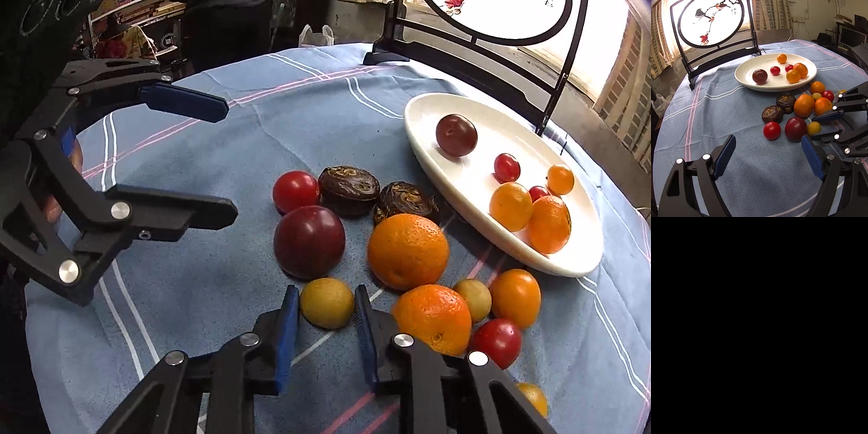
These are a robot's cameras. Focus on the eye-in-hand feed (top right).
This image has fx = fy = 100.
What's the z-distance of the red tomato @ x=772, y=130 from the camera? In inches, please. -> 6
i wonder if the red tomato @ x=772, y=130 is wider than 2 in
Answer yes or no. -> no
